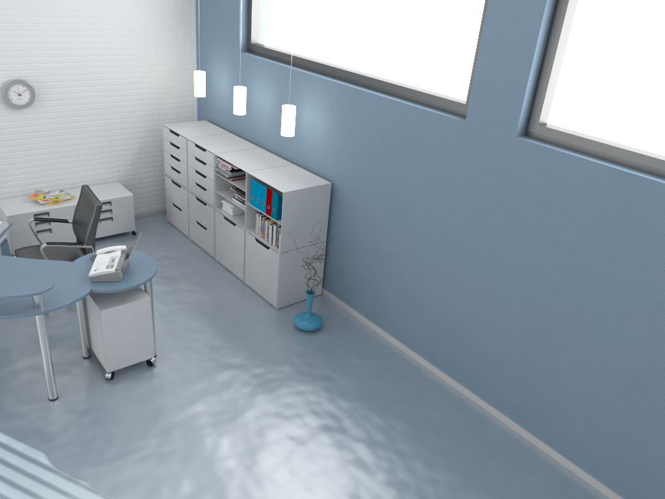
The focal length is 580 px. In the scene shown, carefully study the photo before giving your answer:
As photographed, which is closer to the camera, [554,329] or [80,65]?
[554,329]

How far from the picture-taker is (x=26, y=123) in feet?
18.6

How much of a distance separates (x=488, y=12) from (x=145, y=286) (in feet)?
9.81

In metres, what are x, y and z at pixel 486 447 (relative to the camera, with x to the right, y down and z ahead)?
(1.06, 1.36, 3.95)

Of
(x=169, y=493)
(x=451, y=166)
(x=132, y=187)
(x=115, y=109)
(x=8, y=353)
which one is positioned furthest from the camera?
(x=132, y=187)

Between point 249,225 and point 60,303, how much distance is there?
6.64ft

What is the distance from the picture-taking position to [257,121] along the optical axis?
5849 millimetres

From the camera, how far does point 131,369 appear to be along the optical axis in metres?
4.36

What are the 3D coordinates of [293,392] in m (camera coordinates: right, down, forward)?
(-0.29, 1.06, 4.29)

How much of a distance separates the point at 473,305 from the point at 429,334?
555mm

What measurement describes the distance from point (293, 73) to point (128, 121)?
219 cm

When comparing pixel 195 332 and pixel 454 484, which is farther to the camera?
pixel 195 332

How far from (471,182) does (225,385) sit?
7.59 ft

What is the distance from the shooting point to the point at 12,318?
3565 mm

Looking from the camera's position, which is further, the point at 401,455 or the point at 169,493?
the point at 401,455

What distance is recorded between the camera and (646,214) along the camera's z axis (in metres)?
3.11

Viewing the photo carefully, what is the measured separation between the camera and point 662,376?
324 cm

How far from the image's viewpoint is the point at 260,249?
17.3ft

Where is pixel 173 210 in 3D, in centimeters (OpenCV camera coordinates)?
(-183, -44, 660)

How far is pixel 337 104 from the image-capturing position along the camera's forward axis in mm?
4848

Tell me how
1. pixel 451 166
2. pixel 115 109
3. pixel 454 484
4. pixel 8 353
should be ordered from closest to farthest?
pixel 454 484 < pixel 451 166 < pixel 8 353 < pixel 115 109

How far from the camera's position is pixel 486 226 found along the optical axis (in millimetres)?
3940

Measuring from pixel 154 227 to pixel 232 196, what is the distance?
149 centimetres
